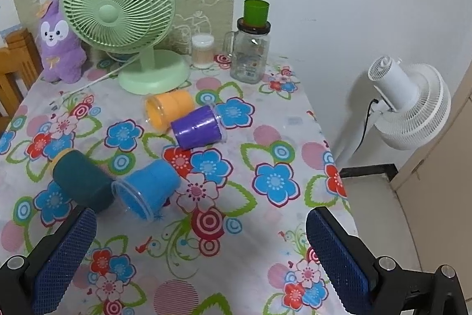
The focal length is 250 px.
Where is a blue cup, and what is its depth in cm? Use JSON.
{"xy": [144, 191], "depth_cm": 31.7}
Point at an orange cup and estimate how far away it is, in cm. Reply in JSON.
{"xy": [166, 107], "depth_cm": 43.4}
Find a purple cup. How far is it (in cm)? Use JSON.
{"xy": [201, 128], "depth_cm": 41.4}
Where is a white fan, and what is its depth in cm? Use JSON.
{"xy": [412, 113], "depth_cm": 52.9}
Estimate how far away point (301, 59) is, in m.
0.691
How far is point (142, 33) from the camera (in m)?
0.406
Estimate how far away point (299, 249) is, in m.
0.324
